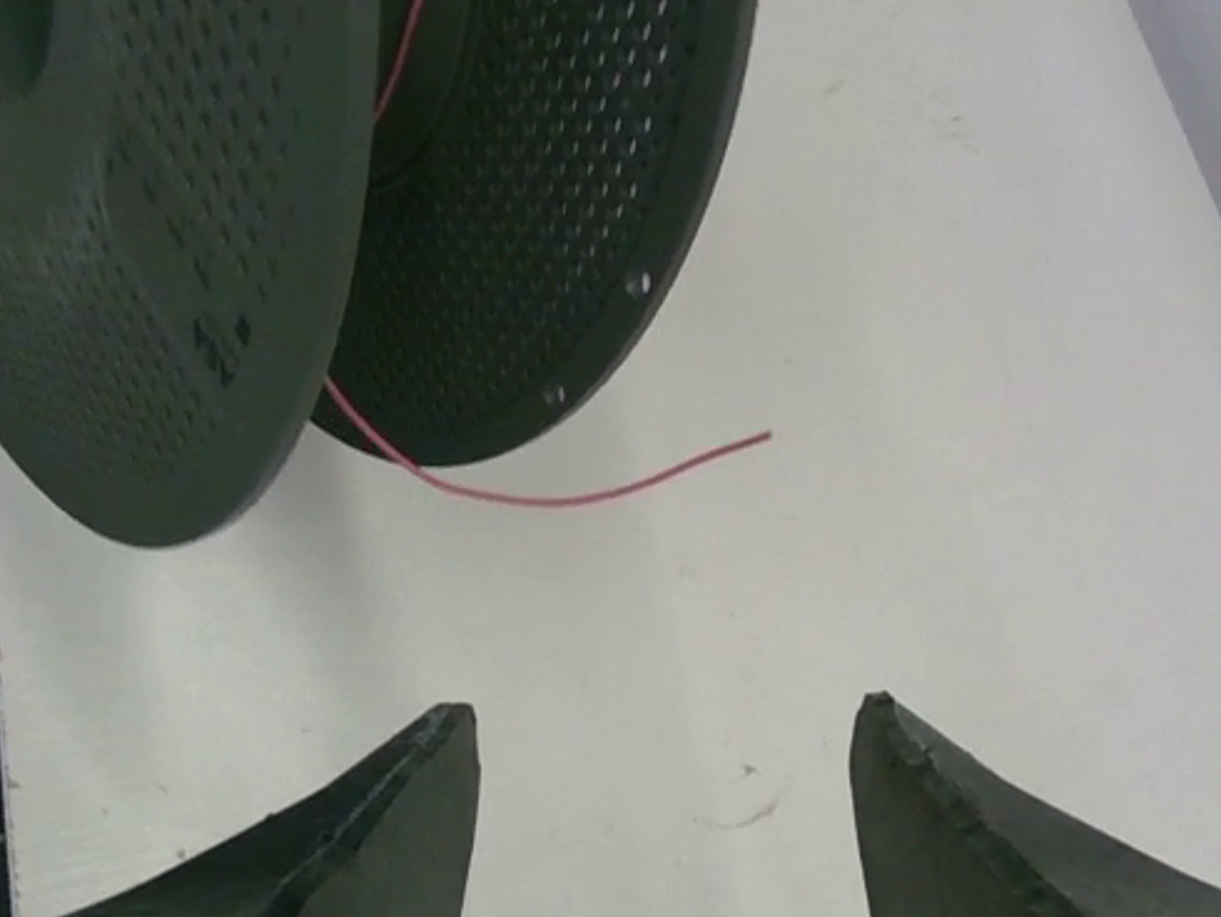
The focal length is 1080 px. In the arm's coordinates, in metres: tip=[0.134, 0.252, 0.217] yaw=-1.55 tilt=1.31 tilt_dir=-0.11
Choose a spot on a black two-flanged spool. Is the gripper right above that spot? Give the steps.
Black two-flanged spool: at (183, 242)
Spot straight below the gripper: (359, 896)
Error right in the picture ~ -0.071 m
Error up in the picture ~ 0.058 m
Picture right, in the arm's axes = (cos(yaw), sin(yaw)) = (cos(-1.55), sin(-1.55)) = (0.021, -1.000)
Picture up, in the arm's axes = (-sin(yaw), cos(yaw)) = (1.000, 0.021)
Move = error right * picture right + error up * picture up = -0.071 * (0.021, -1.000) + 0.058 * (1.000, 0.021) = (0.057, 0.072) m
Goal = tip + move = (0.134, 0.252) + (0.057, 0.072) = (0.191, 0.324) m
Length of the move = sqrt(0.057**2 + 0.072**2) = 0.092 m
Lined up (within 0.02 m)? 0.092 >= 0.02, so no
